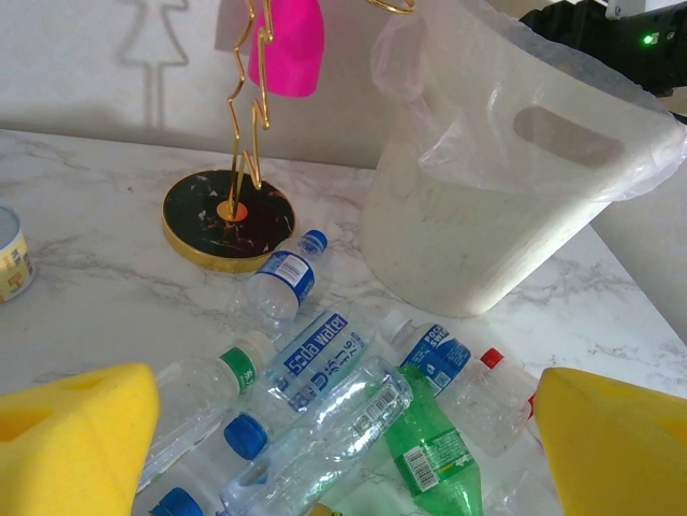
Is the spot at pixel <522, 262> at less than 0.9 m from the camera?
Yep

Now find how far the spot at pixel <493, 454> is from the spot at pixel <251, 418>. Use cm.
24.4

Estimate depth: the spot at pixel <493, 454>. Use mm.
411

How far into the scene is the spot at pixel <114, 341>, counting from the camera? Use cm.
37.6

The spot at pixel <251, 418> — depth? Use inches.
13.0

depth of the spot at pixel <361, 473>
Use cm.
36.6

